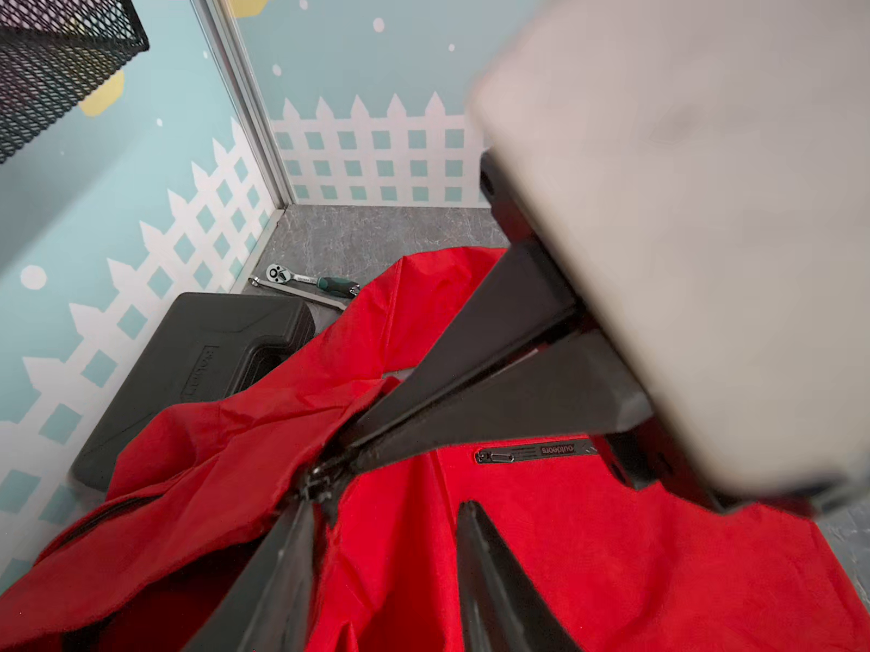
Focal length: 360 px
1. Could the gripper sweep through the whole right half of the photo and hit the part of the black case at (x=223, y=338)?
No
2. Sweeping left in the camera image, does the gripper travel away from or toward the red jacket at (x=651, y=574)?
Away from
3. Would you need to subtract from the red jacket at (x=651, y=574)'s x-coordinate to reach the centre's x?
Yes
